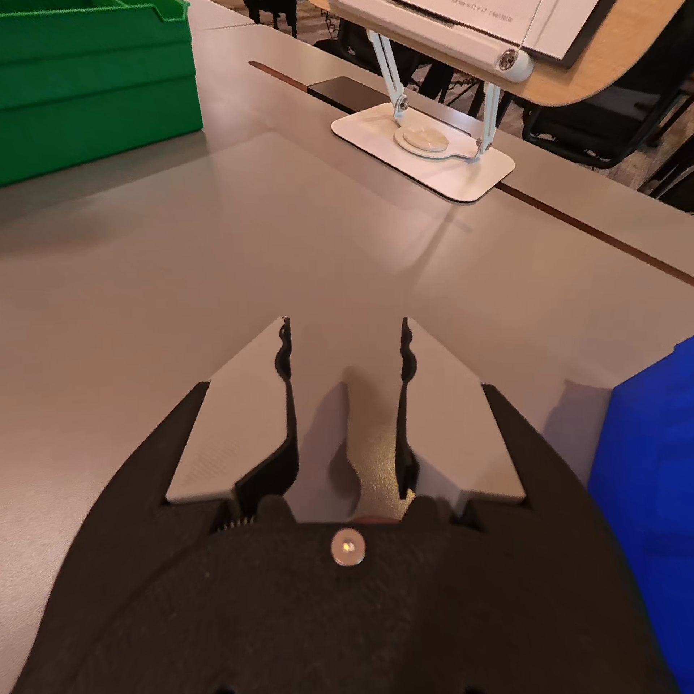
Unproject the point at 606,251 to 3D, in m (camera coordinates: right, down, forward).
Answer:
(0.290, -0.107, 0.326)

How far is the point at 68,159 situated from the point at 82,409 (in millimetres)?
263

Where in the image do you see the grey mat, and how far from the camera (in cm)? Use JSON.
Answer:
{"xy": [262, 244], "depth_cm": 26.2}

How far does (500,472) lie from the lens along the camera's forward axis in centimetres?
6.6

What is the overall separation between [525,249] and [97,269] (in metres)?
0.39

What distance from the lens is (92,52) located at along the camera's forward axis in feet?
0.79

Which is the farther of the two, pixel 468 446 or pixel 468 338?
pixel 468 338

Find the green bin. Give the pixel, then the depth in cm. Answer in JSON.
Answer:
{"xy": [94, 93], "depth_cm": 25.8}

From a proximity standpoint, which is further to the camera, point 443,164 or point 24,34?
point 443,164

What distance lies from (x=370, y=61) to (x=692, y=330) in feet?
7.00

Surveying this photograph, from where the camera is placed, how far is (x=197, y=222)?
0.872ft

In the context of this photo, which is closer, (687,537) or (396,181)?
(687,537)

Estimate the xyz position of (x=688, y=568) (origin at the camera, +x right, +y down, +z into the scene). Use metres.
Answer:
(0.119, 0.077, 0.102)

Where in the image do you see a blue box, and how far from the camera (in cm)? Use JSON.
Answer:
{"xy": [653, 488], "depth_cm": 13.6}

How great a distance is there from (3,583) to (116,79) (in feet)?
1.23

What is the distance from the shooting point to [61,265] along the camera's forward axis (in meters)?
0.22

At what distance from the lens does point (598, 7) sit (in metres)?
0.20

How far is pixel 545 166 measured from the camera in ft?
1.38

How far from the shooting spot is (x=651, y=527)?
12.4cm

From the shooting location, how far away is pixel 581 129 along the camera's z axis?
4.561 feet
